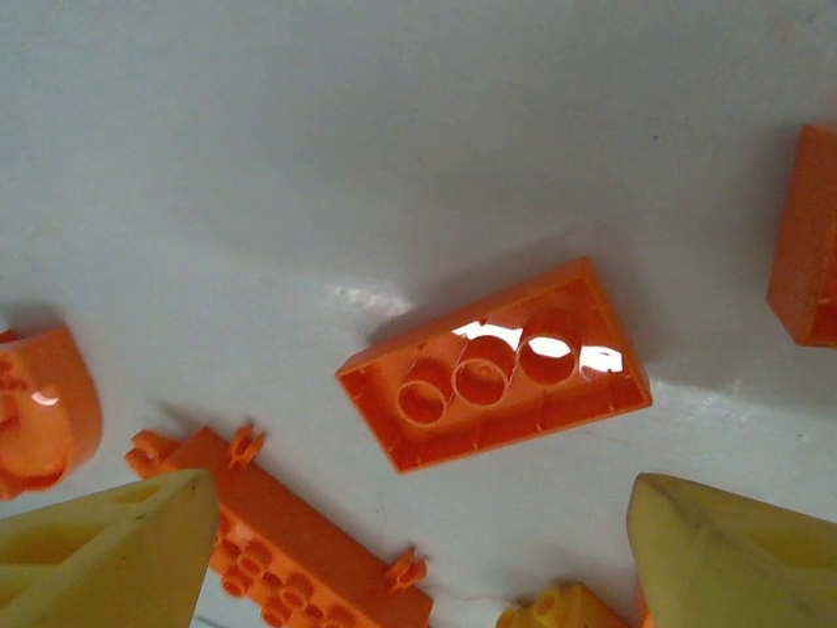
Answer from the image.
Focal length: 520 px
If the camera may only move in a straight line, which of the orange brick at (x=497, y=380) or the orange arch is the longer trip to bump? the orange arch
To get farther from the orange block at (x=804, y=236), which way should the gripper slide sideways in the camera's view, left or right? left
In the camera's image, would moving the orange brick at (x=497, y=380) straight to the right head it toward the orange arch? no
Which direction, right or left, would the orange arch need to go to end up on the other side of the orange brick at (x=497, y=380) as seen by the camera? right
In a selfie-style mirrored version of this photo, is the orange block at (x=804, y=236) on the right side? no
